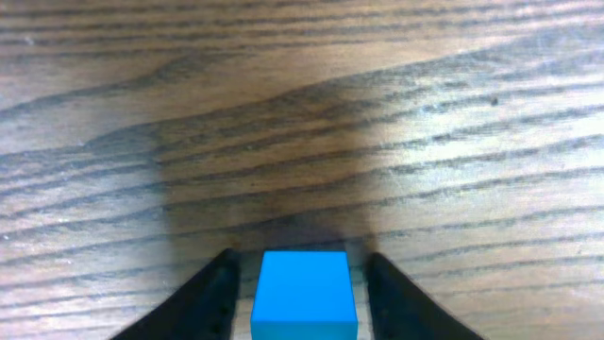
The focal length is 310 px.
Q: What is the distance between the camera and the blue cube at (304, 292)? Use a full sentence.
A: The camera sees the blue cube at (304, 292) at a depth of 7.8 centimetres.
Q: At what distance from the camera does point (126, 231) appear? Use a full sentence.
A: Looking through the camera, point (126, 231) is about 9.3 centimetres away.
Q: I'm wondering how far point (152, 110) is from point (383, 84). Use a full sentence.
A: From point (383, 84) to point (152, 110) it is 5.8 centimetres.
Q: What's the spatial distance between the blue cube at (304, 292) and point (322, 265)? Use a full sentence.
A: Going straight from the blue cube at (304, 292) to point (322, 265) covers 1.1 centimetres.
